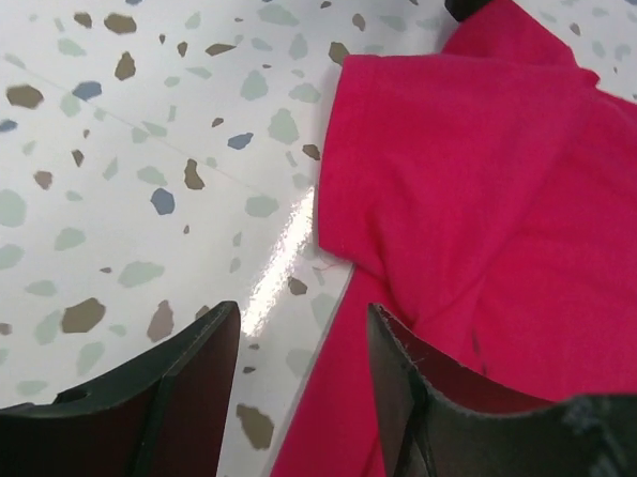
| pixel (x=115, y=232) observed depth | 22.2 centimeters. |
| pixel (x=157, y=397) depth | 7.4 centimeters. |
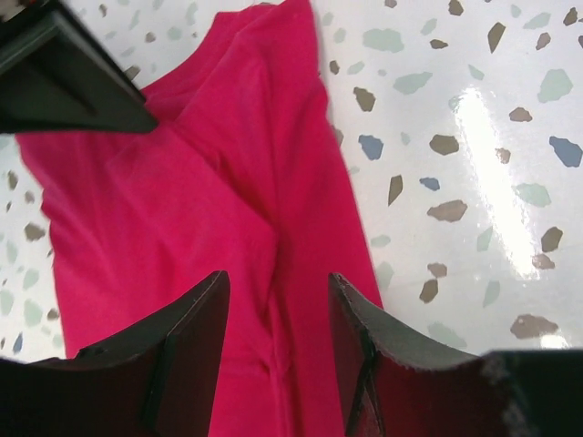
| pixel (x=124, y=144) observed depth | 25.8 centimeters. |
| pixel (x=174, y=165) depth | 24.7 centimeters. |
